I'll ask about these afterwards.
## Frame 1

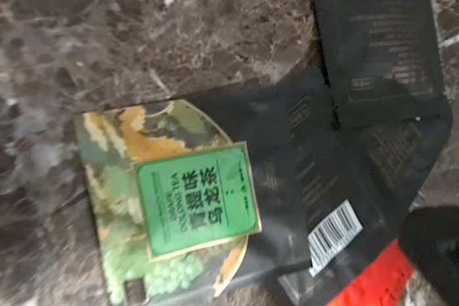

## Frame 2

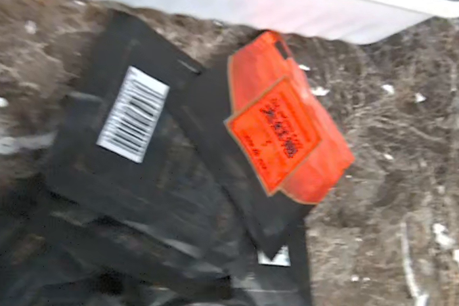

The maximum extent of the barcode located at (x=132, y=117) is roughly 3.3 centimeters.
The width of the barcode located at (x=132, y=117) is 1.7 centimeters.
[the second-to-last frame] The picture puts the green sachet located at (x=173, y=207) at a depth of 18.1 centimeters.
